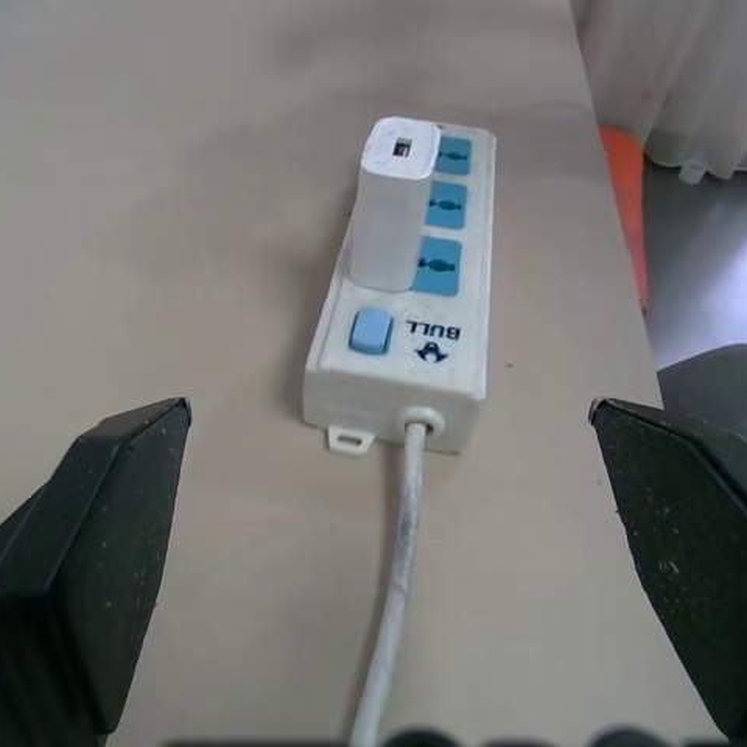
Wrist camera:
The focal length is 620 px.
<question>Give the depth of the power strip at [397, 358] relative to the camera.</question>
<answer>about 7.6in</answer>
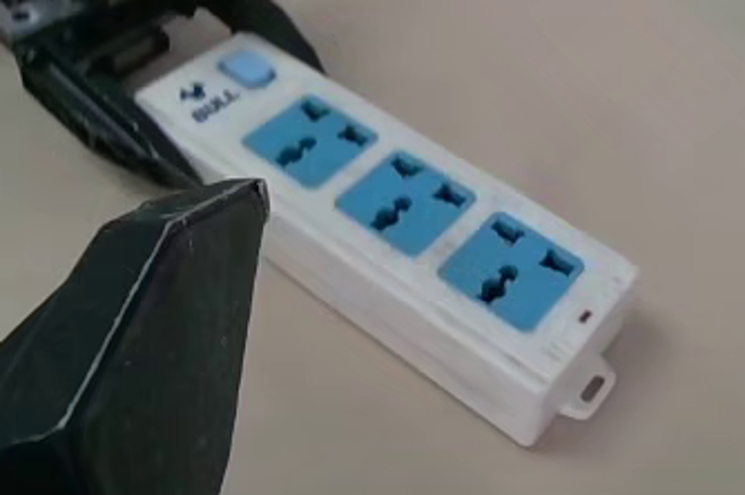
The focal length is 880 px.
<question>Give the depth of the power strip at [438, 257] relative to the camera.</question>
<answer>about 10.4in</answer>
